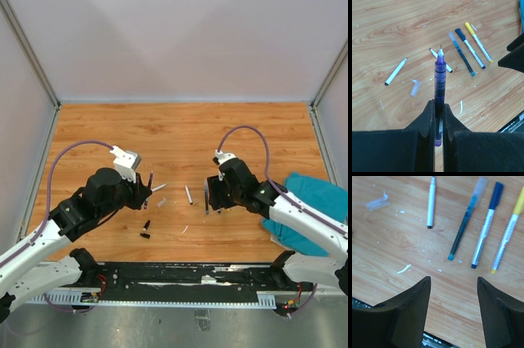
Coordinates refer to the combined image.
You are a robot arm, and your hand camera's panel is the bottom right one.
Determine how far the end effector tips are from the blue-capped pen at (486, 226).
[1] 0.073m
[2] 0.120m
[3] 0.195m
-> 2
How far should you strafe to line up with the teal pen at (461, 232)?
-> right 0.017m
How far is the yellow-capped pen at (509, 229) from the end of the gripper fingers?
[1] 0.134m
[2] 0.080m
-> 1
